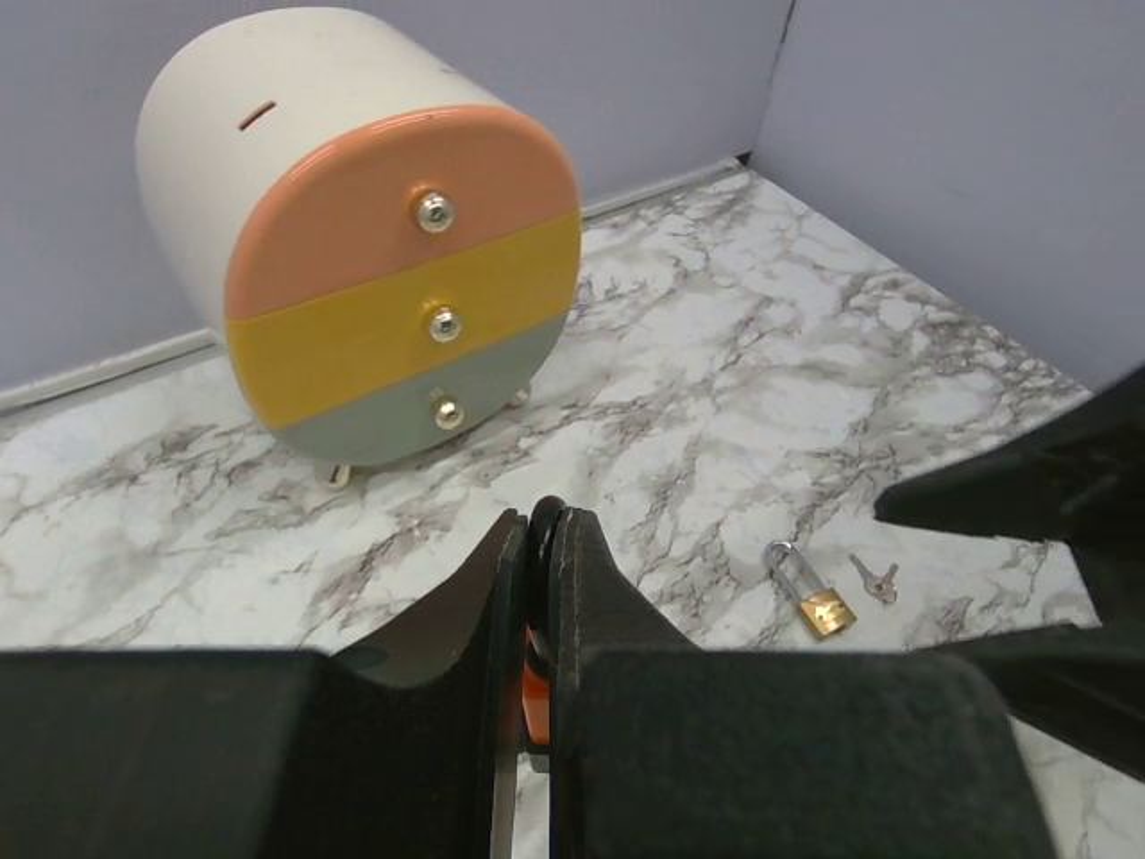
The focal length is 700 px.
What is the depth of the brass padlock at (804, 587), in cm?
47.5
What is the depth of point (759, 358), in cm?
63.0
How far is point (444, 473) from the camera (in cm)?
51.4
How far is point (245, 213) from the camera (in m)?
0.32
